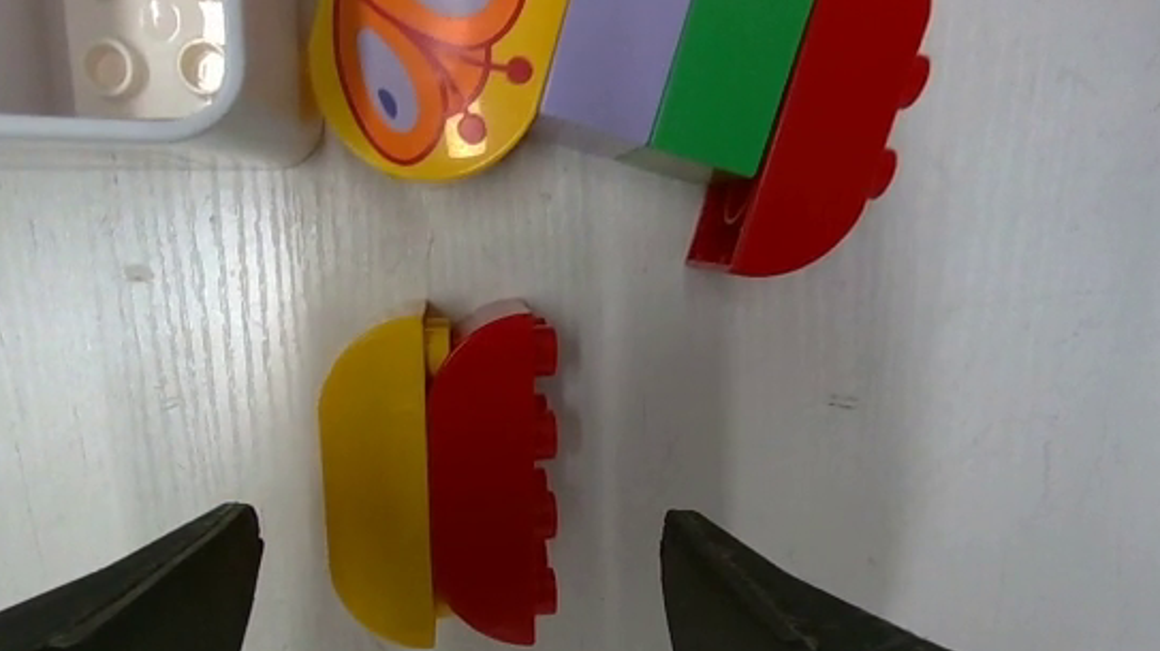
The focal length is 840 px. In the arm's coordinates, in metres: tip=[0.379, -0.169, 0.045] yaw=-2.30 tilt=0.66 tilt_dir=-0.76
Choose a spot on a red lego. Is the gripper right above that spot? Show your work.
Red lego: at (490, 427)
Spot straight below the gripper: (456, 522)
Offset right in the image ~ 0.006 m
Offset up in the image ~ 0.017 m
Image right, in the arm's axes = (cos(yaw), sin(yaw)) = (cos(-2.30), sin(-2.30)) = (-0.666, -0.746)
Image up, in the arm's axes = (-sin(yaw), cos(yaw)) = (0.746, -0.666)
Move = offset right * image right + offset up * image up = 0.006 * (-0.666, -0.746) + 0.017 * (0.746, -0.666) = (0.009, -0.016) m
Target = tip + move = (0.379, -0.169) + (0.009, -0.016) = (0.388, -0.185) m
Distance to move = sqrt(0.009**2 + (-0.016)**2) = 0.018 m
Lined up (within 0.02 m)? 0.018 < 0.02, so yes
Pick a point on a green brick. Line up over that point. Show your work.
Green brick: at (750, 11)
Spot straight below the gripper: (456, 522)
Offset right in the image ~ 0.048 m
Offset up in the image ~ 0.086 m
Image right, in the arm's axes = (cos(yaw), sin(yaw)) = (cos(-2.30), sin(-2.30)) = (-0.666, -0.746)
Image up, in the arm's axes = (-sin(yaw), cos(yaw)) = (0.746, -0.666)
Move = offset right * image right + offset up * image up = 0.048 * (-0.666, -0.746) + 0.086 * (0.746, -0.666) = (0.032, -0.093) m
Target = tip + move = (0.379, -0.169) + (0.032, -0.093) = (0.411, -0.262) m
Distance to move = sqrt(0.032**2 + (-0.093)**2) = 0.098 m
Lined up before the move (within 0.02 m)? 0.098 >= 0.02, so no
